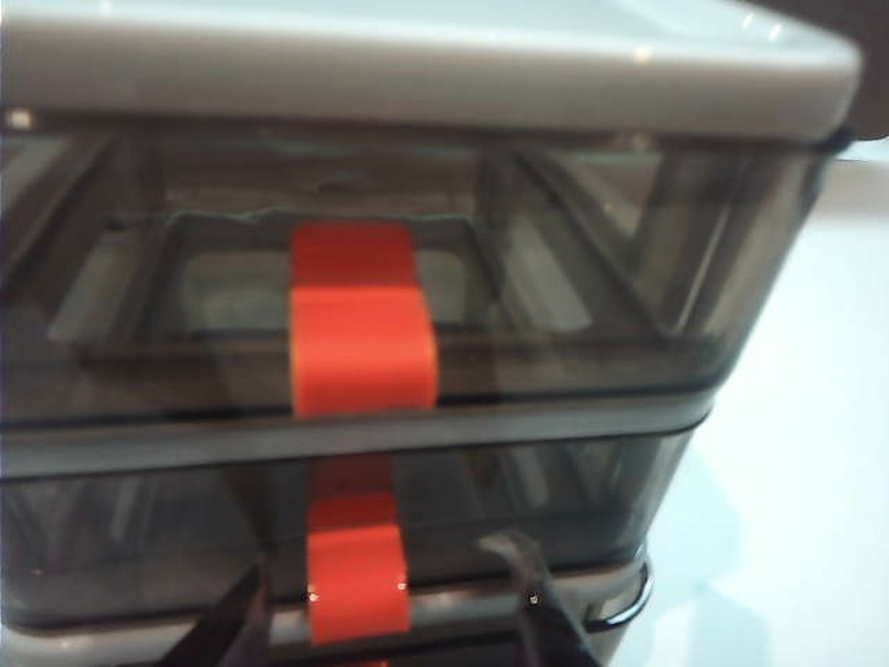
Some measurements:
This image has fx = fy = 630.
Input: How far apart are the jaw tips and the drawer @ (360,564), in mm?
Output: Roughly 9mm.
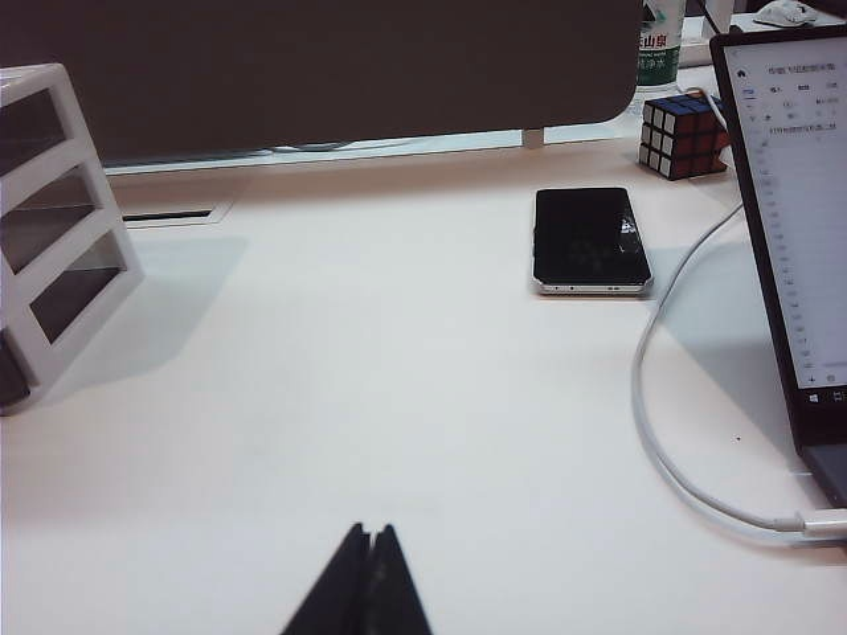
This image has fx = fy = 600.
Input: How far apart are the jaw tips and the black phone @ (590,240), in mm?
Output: Roughly 380mm.
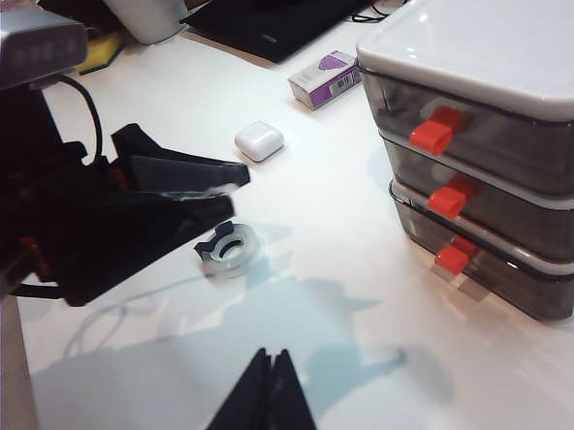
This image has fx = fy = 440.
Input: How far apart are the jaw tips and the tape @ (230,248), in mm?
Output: Roughly 307mm.
